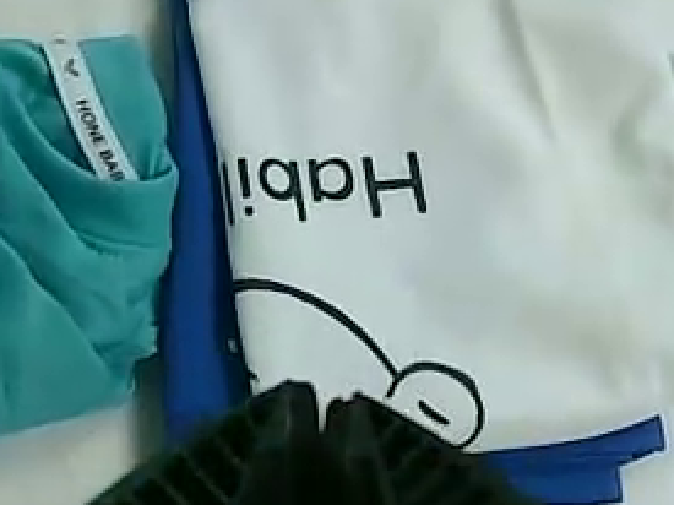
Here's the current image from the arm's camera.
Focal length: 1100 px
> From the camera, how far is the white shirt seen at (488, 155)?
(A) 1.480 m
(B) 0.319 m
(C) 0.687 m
(B) 0.319 m
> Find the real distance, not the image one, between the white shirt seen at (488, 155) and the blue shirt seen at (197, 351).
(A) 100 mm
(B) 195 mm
(A) 100 mm
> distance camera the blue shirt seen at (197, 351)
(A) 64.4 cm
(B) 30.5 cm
(B) 30.5 cm
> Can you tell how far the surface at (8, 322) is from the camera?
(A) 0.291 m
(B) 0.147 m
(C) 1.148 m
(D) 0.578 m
(A) 0.291 m
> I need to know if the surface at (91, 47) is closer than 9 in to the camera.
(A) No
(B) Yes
(A) No
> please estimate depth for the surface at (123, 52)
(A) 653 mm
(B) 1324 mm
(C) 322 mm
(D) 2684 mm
(C) 322 mm
